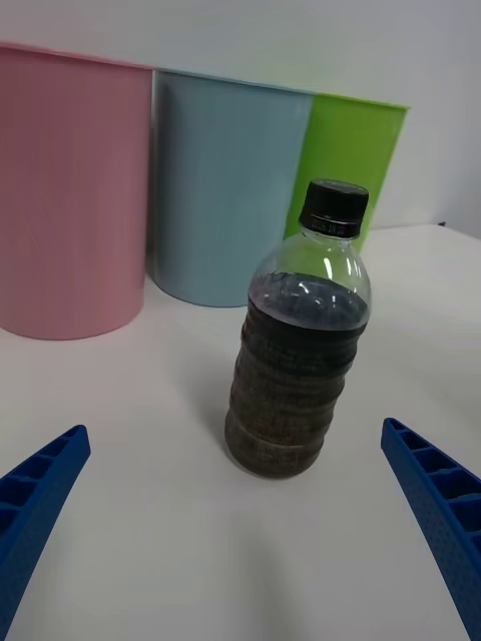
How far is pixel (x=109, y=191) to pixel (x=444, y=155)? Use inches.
28.9
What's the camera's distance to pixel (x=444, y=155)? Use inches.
30.8
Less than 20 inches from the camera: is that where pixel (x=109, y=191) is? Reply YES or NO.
YES
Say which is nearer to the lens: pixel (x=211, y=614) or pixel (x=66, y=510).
pixel (x=211, y=614)
